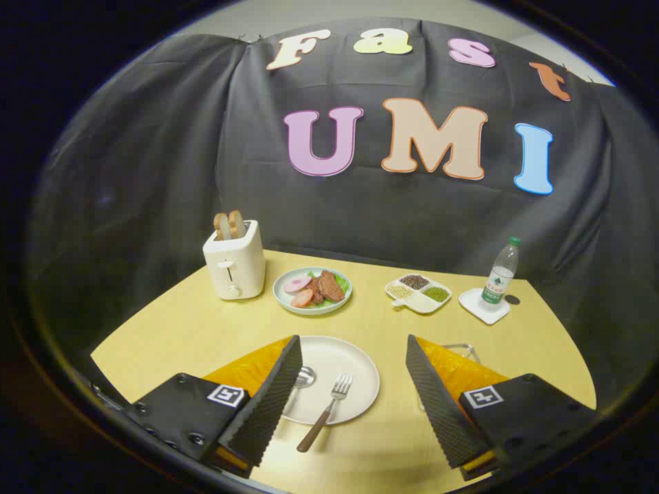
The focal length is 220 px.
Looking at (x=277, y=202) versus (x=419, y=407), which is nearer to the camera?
(x=419, y=407)

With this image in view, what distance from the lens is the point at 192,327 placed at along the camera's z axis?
420 millimetres

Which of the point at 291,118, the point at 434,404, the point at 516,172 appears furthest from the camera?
the point at 291,118

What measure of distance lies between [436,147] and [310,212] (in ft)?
1.54

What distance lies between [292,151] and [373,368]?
724 millimetres

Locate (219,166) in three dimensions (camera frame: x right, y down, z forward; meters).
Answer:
(-0.455, -0.370, 0.778)

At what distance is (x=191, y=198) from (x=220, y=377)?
0.90m

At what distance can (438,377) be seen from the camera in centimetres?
7.8

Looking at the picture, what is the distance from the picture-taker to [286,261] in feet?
2.53

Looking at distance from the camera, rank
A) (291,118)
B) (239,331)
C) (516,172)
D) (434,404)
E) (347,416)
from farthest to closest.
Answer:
1. (291,118)
2. (516,172)
3. (239,331)
4. (347,416)
5. (434,404)

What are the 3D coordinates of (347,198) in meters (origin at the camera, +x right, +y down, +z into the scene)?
(0.052, -0.176, 0.698)

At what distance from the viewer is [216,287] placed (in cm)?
50.2

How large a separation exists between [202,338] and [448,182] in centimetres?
79.8

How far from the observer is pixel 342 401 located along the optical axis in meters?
0.27

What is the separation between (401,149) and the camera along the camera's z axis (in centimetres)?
58.4

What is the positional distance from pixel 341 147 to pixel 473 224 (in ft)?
1.65

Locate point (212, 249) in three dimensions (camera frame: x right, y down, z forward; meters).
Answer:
(-0.262, 0.003, 0.453)

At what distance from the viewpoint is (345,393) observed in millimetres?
281

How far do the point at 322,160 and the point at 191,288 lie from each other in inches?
23.61

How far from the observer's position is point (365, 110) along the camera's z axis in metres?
0.56

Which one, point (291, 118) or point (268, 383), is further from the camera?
point (291, 118)

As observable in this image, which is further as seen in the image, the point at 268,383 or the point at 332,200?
the point at 332,200

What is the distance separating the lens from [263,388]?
0.08 meters
